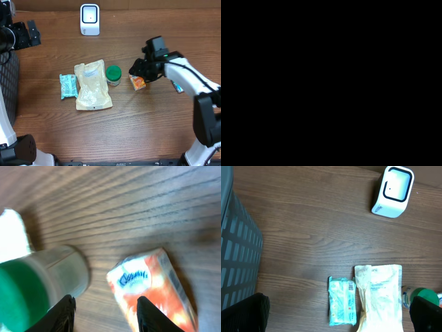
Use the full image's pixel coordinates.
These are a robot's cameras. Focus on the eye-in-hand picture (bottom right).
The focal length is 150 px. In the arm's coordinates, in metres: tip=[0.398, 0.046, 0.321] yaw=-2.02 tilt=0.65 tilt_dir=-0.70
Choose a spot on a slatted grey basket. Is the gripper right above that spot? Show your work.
Slatted grey basket: at (222, 258)
Where the gripper would land: (315, 280)
Offset right in the image ≈ -0.123 m
Offset up in the image ≈ 0.035 m
Image right, in the arm's axes = (cos(yaw), sin(yaw)) = (cos(-2.02), sin(-2.02)) = (-0.434, -0.901)
Image up, in the arm's axes = (-sin(yaw), cos(yaw)) = (0.901, -0.434)
Move = offset right · image right + offset up · image up = -0.123 · (-0.434, -0.901) + 0.035 · (0.901, -0.434) = (0.085, 0.096) m
Goal = tip + move = (0.398, 0.046) + (0.085, 0.096) = (0.483, 0.142) m
Length of the move = √(0.085² + 0.096²) = 0.128 m
Lined up (within 0.02 m)? 0.128 ≥ 0.02, so no
